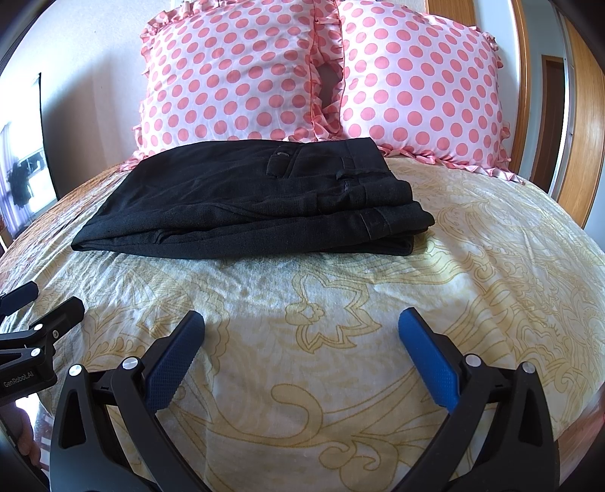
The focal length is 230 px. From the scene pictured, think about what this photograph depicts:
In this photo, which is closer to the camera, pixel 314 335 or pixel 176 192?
pixel 314 335

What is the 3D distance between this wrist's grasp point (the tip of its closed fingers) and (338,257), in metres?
0.047

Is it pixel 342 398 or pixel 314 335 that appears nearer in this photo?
pixel 342 398

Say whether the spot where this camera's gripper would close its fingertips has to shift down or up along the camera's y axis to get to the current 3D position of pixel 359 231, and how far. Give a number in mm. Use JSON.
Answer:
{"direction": "up", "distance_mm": 45}

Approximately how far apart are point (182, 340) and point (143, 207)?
6.30 inches

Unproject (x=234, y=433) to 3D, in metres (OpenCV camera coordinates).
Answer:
(-0.027, 0.074, 0.067)

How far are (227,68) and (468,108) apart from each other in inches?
18.97

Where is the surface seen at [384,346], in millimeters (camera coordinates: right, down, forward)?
(40, 49, 101)

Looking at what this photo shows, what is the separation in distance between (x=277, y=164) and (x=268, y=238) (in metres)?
0.108

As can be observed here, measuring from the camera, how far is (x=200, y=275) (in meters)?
0.141

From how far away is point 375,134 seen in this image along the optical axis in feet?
1.257

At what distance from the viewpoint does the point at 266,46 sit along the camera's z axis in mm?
339

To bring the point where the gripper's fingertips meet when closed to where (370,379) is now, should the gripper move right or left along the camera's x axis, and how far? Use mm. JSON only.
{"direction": "right", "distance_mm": 29}

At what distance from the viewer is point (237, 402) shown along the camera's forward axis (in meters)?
0.079

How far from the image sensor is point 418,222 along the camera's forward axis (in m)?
0.141

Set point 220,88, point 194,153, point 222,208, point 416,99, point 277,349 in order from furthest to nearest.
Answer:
point 220,88 → point 416,99 → point 194,153 → point 222,208 → point 277,349

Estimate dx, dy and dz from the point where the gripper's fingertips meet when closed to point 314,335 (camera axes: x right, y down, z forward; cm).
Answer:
(0.5, 0.8, -2.0)

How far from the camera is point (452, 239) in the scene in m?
0.168

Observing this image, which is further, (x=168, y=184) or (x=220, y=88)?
(x=220, y=88)

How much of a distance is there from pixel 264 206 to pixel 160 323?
0.094 meters

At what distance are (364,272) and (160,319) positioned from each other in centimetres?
12.8

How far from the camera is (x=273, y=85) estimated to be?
0.369 metres

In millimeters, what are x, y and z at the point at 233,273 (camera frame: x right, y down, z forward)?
(-44, 18, 145)

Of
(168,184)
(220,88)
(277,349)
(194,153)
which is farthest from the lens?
(220,88)

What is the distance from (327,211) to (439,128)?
367 mm

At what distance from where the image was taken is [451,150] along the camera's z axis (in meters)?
0.358

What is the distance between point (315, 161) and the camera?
0.740ft
